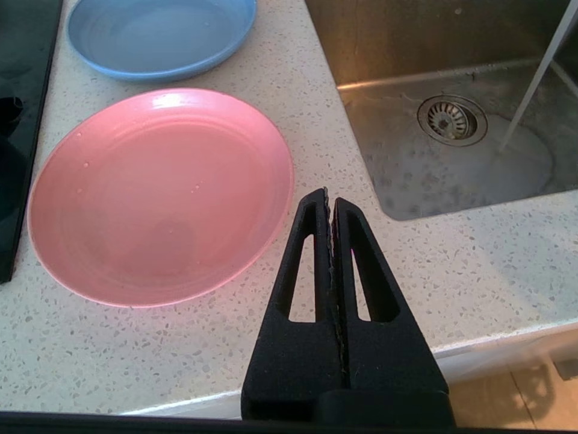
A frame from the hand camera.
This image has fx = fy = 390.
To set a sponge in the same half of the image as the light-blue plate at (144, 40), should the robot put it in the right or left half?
left
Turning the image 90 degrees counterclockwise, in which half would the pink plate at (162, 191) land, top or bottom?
bottom
